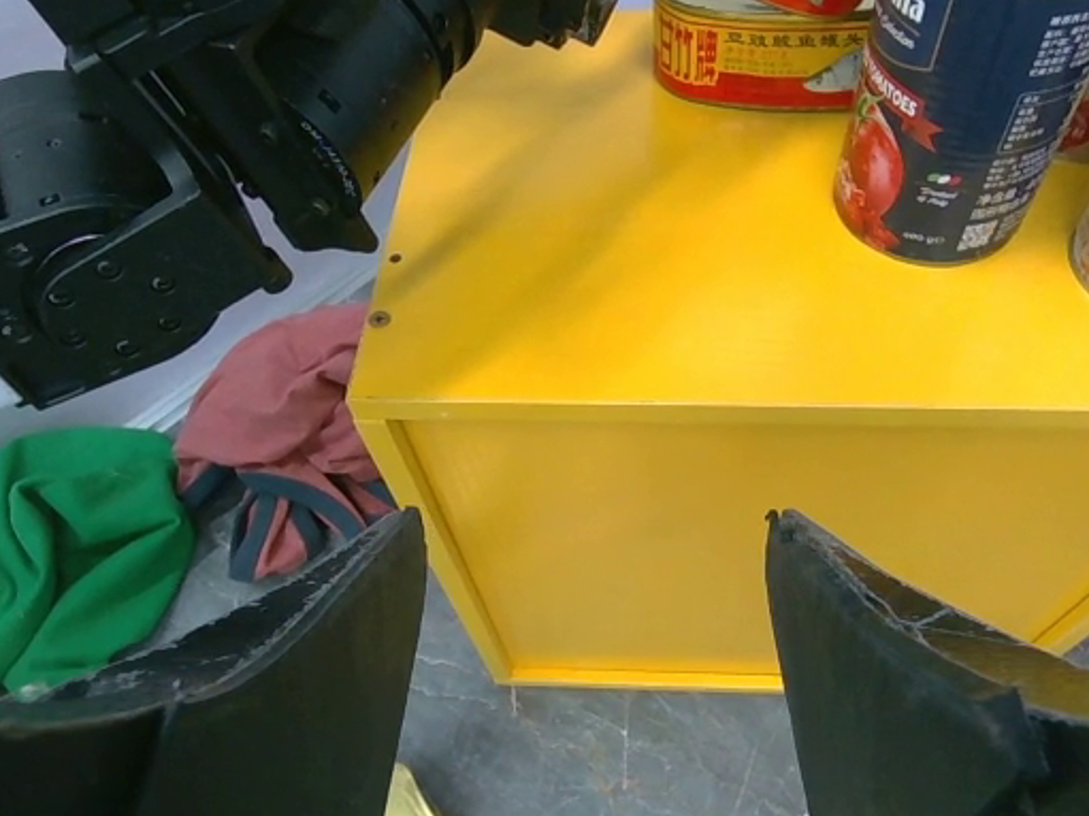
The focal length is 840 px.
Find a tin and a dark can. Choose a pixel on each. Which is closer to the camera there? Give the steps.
Tin: at (727, 50), depth ≈ 34.2 cm
Dark can: at (994, 22), depth ≈ 23.2 cm
Comparison: 23.2 < 34.2
Closer: dark can
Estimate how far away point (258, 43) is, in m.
0.200
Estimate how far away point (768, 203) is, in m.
0.333
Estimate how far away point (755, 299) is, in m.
0.306
